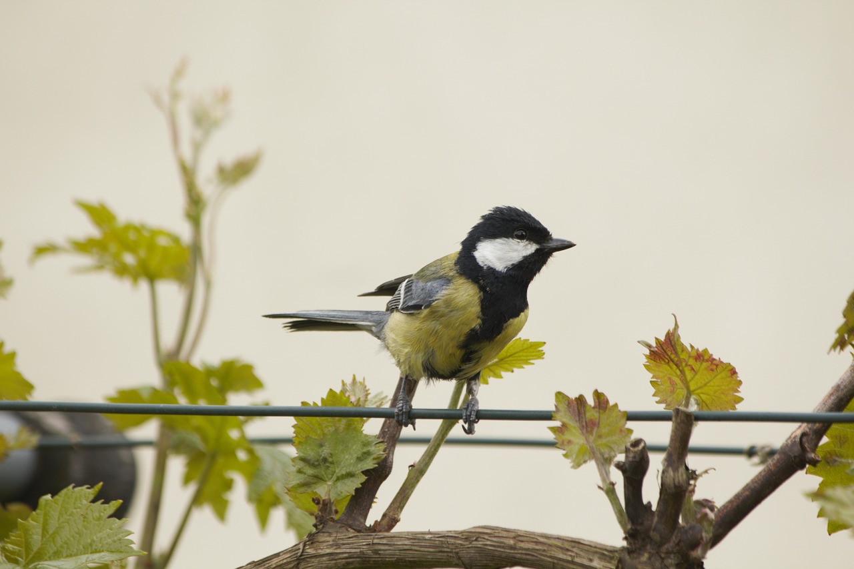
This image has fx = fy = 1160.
Input: Does the great tit bird at pixel <453, 306> surpass 0.03 m in width? Format: JSON
Output: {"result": true}
Input: How far is the green grape leaf at pixel <125, 249> from me, looking through this camera? [m] Roughly is fine. Format: JSON
Output: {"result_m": 0.53}
Input: What's the range from the camera to the great tit bird at pixel <453, 306>? [m] Roughly is fine. Format: JSON
Output: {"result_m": 0.53}
